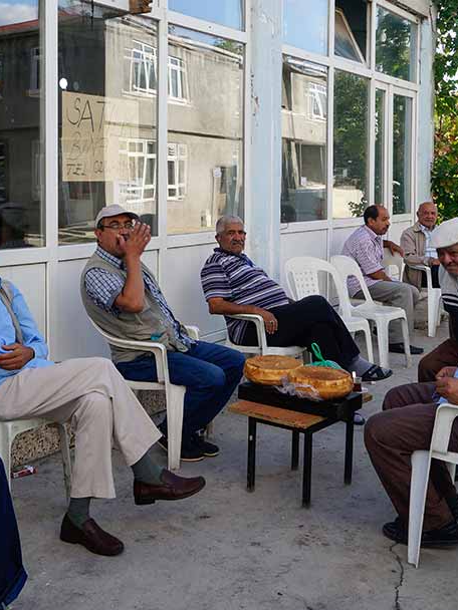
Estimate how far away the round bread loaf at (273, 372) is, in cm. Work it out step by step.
Endpoints: (245, 361), (302, 364)
Real size ≈ 27.0 cm
Size in pixels = √((302 - 245)² + (364 - 361)²) = 57 px
Focal length ≈ 900 px
Distance from the camera = focal length × real size / size in pixels = 900 × 27.0 / 57 = 426.3 cm
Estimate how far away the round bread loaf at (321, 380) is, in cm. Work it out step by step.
Endpoints: (287, 379), (354, 386)
Real size ≈ 30.2 cm
Size in pixels = √((354 - 287)² + (386 - 379)²) = 67 px
Distance from the camera = focal length × real size / size in pixels = 900 × 30.2 / 67 = 405.7 cm
